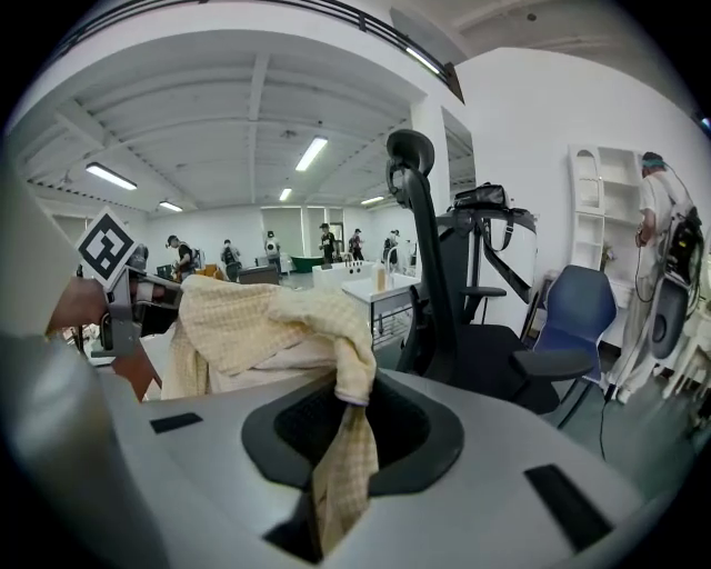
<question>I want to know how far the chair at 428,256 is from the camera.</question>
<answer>0.29 m</answer>
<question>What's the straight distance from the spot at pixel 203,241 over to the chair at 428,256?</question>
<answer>5.82 m</answer>
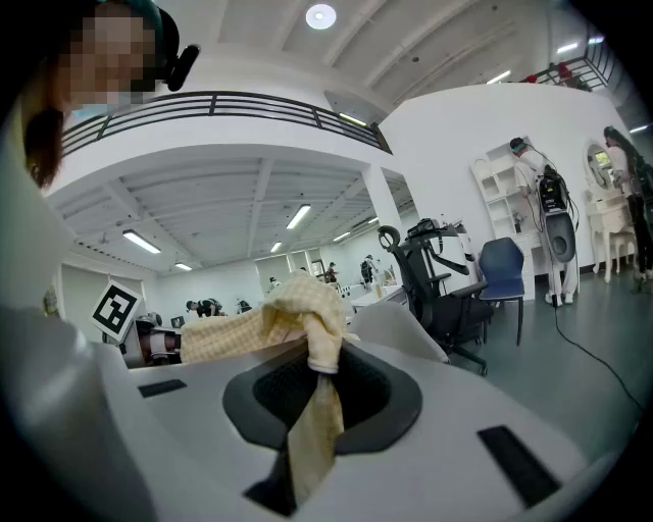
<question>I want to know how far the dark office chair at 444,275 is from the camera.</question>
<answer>1.18 m</answer>
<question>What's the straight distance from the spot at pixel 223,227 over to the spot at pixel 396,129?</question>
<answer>4.25 m</answer>
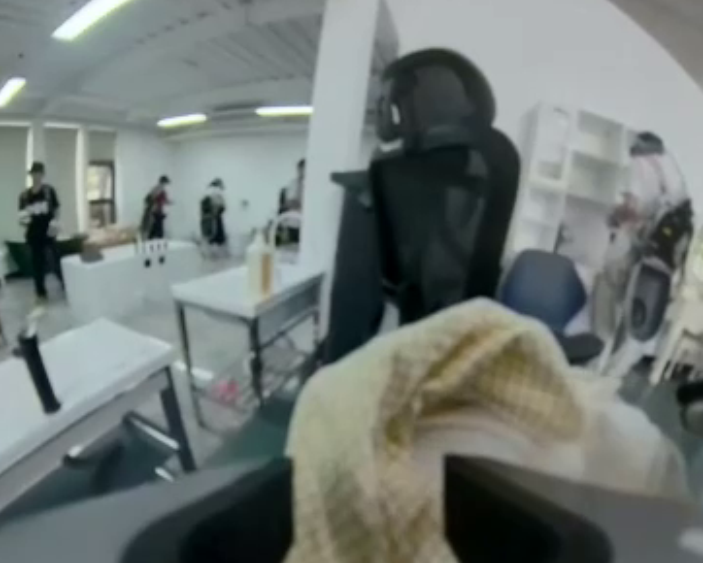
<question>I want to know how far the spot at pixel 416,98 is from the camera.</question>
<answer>0.52 m</answer>
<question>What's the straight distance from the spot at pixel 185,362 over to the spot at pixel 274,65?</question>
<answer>3.61 m</answer>
